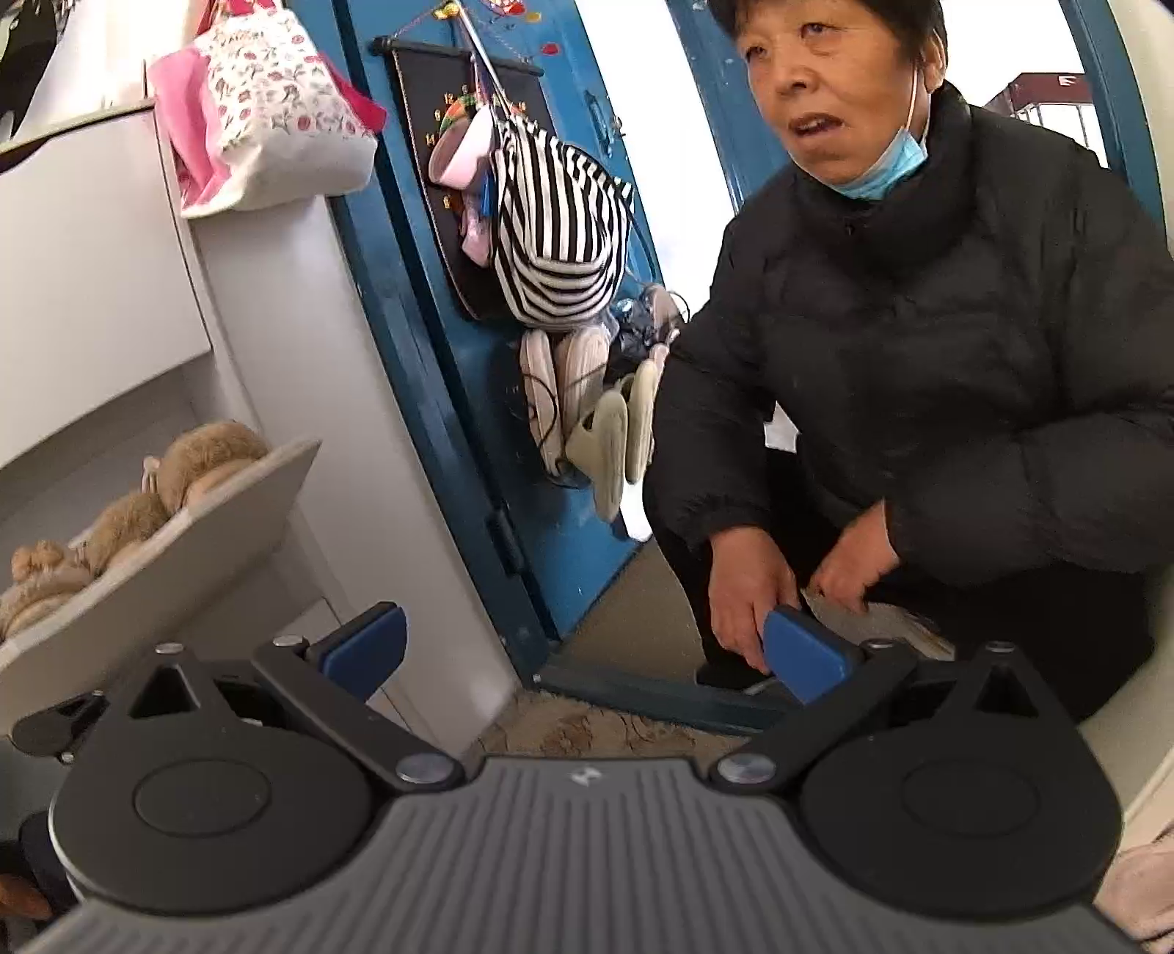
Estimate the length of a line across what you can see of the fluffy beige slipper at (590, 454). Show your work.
True size ≈ 9.6 cm
Edges: (566, 452), (624, 457)
Size in the image = sqrt((624 - 566)^2 + (457 - 452)^2) = 58 px
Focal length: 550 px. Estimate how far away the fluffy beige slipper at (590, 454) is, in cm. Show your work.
Depth = focal length * true size / size in the image = 550 * 9.6 / 58 = 91.0 cm
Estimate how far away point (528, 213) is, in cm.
76.0
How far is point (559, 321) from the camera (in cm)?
85.1
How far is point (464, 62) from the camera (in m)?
0.765
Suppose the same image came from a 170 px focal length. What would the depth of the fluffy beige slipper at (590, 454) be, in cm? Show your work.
Depth = focal length * true size / size in the image = 170 * 9.6 / 58 = 28.1 cm
